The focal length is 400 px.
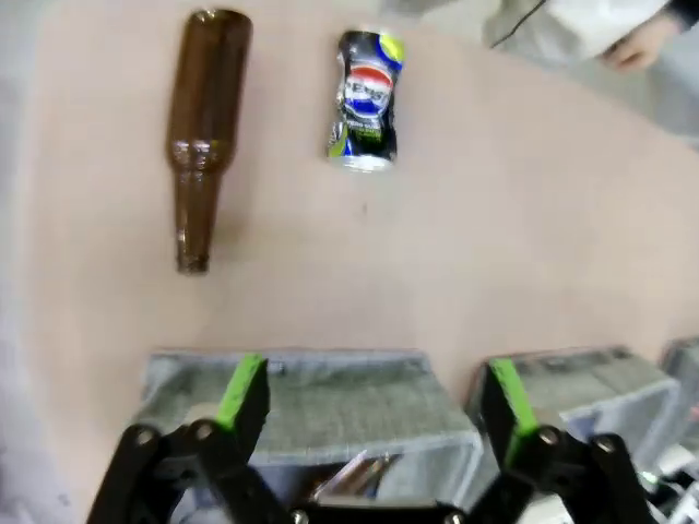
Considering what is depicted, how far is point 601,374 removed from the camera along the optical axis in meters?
0.389

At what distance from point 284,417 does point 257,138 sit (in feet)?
0.724

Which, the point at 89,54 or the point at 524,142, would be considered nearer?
the point at 89,54

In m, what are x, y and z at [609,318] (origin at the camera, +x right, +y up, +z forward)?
(0.346, -0.067, 0.445)

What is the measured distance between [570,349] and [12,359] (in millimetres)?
634

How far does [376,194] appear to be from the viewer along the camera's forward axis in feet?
1.104

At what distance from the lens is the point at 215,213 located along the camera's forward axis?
286 mm

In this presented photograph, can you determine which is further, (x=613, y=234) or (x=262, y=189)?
(x=613, y=234)

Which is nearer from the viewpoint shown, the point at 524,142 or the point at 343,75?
the point at 343,75

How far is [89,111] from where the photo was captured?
261mm

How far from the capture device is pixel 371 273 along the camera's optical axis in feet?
1.152

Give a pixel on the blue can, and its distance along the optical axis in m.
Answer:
[366,100], 0.278 m

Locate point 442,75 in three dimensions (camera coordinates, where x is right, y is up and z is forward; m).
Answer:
(0.085, 0.175, 0.327)

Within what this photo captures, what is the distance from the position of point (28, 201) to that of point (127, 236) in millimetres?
106

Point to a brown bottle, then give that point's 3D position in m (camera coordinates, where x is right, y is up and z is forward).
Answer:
(202, 121), at (-0.100, 0.099, 0.245)

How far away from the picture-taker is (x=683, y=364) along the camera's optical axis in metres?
0.462

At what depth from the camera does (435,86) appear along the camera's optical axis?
32.7cm

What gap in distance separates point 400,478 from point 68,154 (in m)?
0.455

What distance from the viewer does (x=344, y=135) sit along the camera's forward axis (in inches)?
10.97
